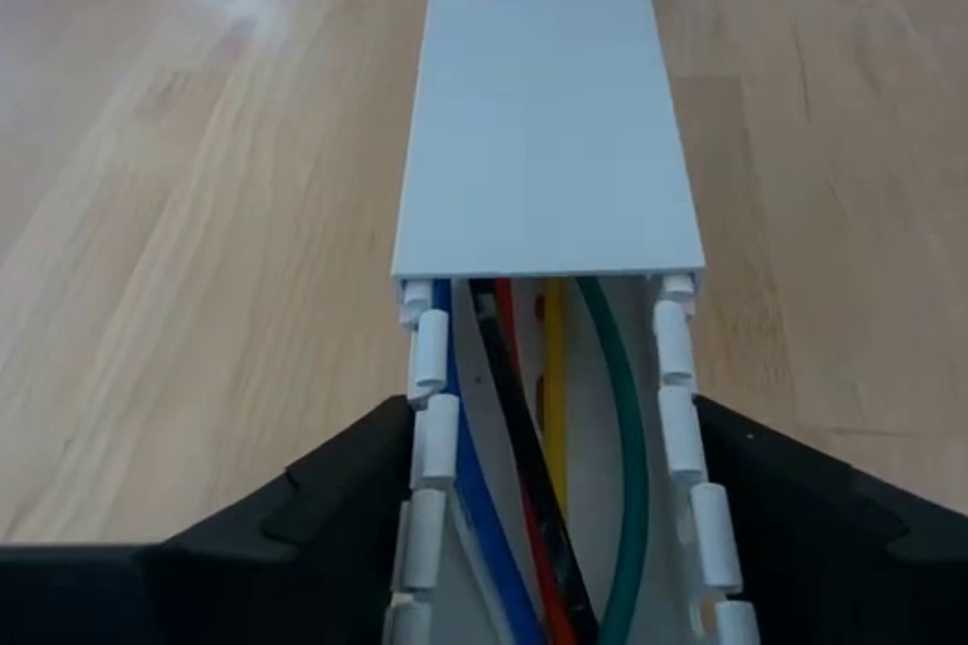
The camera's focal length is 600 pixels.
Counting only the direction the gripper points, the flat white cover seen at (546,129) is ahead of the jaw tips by 18 millimeters.
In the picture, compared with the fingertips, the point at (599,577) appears lower.
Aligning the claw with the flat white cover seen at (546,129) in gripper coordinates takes 2 millimeters left and 51 millimeters up.
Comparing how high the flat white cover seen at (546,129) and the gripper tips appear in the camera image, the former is higher.
